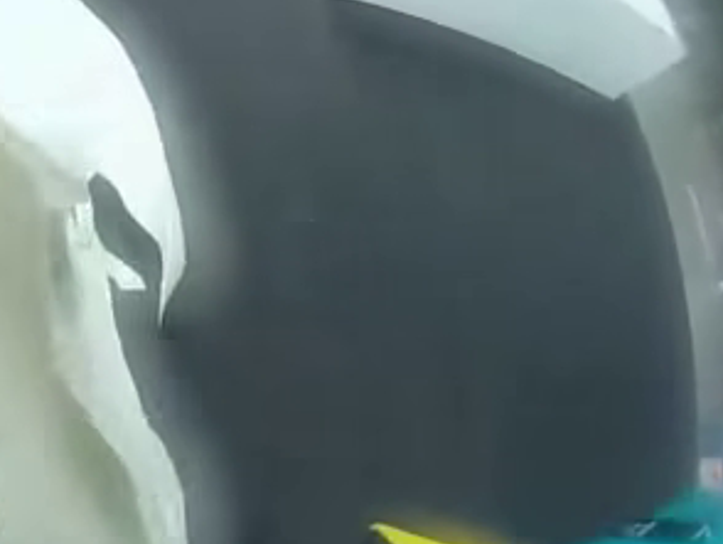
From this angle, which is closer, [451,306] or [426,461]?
[426,461]

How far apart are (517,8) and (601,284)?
18.9 cm

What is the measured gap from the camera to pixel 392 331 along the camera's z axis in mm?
248

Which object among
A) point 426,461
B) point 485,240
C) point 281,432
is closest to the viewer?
point 281,432

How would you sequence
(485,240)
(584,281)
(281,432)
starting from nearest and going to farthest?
(281,432)
(485,240)
(584,281)

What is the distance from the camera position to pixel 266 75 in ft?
0.826

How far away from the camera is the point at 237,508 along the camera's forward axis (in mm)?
194

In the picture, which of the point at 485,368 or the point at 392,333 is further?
the point at 485,368

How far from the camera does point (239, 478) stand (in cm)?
19.8

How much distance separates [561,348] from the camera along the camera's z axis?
12.07 inches

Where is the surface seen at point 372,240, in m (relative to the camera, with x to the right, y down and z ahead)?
(0.006, -0.015, 0.255)

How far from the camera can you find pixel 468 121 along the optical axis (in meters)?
0.312

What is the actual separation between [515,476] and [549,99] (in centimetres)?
26.4

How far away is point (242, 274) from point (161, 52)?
0.392 feet

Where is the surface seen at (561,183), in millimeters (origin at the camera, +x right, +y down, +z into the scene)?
(145, -63, 345)

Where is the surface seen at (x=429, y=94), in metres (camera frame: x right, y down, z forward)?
(0.046, -0.105, 0.302)

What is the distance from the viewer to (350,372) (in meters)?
0.233

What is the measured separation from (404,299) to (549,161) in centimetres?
17.1

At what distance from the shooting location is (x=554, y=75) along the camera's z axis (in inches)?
15.06

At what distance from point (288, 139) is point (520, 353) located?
0.170 metres

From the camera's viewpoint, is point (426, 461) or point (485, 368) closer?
point (426, 461)

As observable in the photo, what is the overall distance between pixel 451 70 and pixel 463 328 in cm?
16.5

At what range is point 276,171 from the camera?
240 mm
